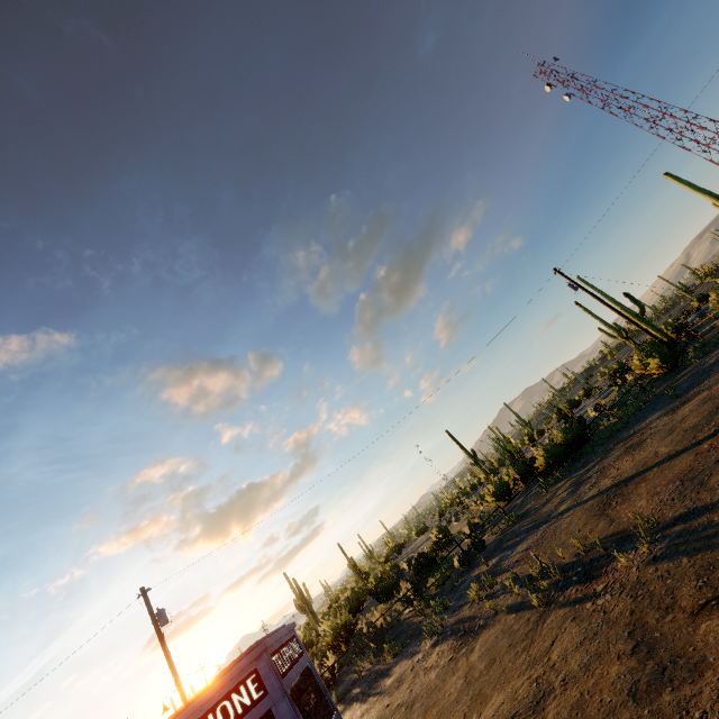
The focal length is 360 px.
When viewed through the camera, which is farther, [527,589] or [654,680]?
[527,589]

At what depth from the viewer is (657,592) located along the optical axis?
4.94 meters

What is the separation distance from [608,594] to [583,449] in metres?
13.9

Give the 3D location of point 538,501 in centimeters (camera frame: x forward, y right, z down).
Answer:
(1644, 819, 650)

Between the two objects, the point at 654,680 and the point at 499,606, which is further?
the point at 499,606

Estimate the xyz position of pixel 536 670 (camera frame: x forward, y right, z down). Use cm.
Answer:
(553, 272, 478)

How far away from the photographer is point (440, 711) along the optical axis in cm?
669

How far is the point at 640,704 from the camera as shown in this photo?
365cm

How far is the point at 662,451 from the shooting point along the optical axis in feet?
31.9

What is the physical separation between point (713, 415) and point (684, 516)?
490 cm

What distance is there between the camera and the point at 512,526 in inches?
631

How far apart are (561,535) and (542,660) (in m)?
5.21

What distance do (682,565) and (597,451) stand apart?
42.8 ft

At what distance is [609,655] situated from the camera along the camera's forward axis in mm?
4582

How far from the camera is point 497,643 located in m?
7.27

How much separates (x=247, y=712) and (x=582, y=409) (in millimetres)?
49633

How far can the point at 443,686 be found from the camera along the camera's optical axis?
7.48 metres

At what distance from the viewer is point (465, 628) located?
30.6ft

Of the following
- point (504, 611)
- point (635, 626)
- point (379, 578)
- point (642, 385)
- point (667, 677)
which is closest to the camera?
point (667, 677)

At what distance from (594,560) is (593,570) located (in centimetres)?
34

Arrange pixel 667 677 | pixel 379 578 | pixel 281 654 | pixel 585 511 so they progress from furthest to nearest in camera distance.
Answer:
pixel 379 578
pixel 585 511
pixel 667 677
pixel 281 654

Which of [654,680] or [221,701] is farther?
[654,680]

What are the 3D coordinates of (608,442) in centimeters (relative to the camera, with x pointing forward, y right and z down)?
(1617, 1119, 371)
